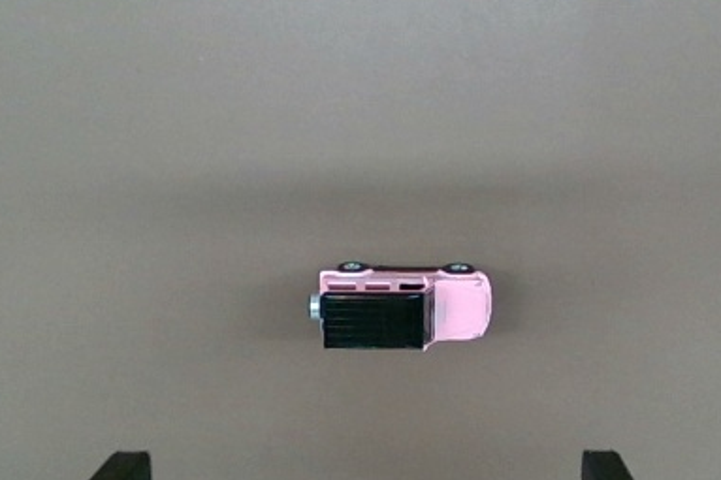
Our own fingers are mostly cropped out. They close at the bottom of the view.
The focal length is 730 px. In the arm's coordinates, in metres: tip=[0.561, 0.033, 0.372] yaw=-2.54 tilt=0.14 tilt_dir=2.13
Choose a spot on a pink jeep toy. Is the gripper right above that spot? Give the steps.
Pink jeep toy: pixel (364, 305)
Spot straight below the gripper: (402, 159)
Offset right in the picture ≈ -0.027 m
Offset up in the picture ≈ -0.093 m
Picture right, in the arm's axes = (cos(yaw), sin(yaw)) = (cos(-2.54), sin(-2.54)) = (-0.824, -0.566)
Picture up, in the arm's axes = (-sin(yaw), cos(yaw)) = (0.566, -0.824)
Move = offset right * picture right + offset up * picture up = -0.027 * (-0.824, -0.566) + (-0.093) * (0.566, -0.824) = (-0.030, 0.092) m
Goal = tip + move = (0.561, 0.033) + (-0.030, 0.092) = (0.531, 0.125) m
Length of the move = sqrt((-0.030)^2 + 0.092^2) = 0.097 m
Lined up (within 0.02 m)? 0.097 >= 0.02, so no
